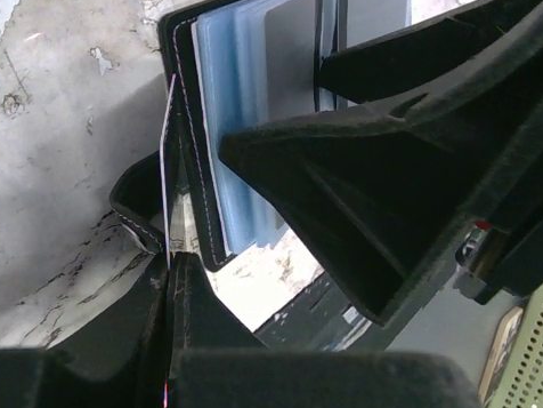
Work out which of point (162, 44) and point (488, 208) is closer to the camera.
Point (488, 208).

depth of point (130, 134)
15.5 cm.

What distance is point (324, 168) from the camera at?
15.1 cm.

What's the range from the camera to point (411, 130)?
12.5 cm.

How far does point (533, 57) lie from the point of view of this shot?
10.4 cm.

